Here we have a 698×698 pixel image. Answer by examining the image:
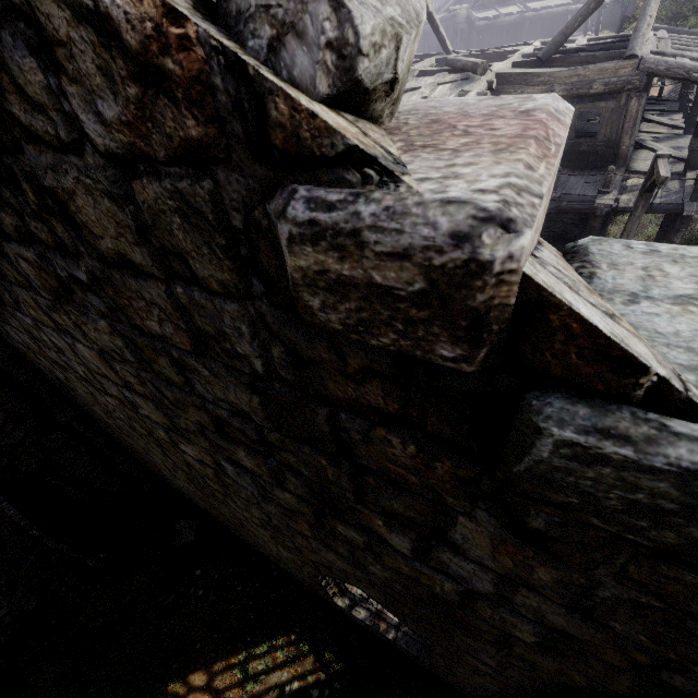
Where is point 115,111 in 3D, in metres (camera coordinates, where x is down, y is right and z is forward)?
(-0.69, -0.68, 1.02)

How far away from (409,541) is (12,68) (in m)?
2.71

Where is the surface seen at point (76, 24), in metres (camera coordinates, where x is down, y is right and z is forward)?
(-0.83, -0.69, 0.89)

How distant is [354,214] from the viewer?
79cm

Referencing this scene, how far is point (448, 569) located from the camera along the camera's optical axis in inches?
82.8

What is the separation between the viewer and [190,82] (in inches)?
33.0

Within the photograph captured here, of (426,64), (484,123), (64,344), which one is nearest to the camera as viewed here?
(484,123)

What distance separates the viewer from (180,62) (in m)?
0.82

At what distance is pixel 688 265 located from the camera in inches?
44.2

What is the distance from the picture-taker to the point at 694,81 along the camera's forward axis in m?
10.4

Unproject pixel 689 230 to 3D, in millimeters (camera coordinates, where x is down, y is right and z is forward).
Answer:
(-4585, 13206, 13523)

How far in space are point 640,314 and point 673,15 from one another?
3074cm

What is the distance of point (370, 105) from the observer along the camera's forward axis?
981 millimetres

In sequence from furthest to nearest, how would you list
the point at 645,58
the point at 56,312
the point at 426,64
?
the point at 426,64 → the point at 645,58 → the point at 56,312

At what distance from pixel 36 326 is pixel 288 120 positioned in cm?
391

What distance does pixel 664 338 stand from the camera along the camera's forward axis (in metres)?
0.94

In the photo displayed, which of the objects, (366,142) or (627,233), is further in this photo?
(627,233)

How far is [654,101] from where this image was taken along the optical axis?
18469 mm

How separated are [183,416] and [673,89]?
137ft

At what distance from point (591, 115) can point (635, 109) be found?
803 centimetres

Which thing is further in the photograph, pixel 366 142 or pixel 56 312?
pixel 56 312

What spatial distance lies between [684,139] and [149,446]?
68.9 ft

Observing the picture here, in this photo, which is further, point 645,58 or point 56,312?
point 645,58
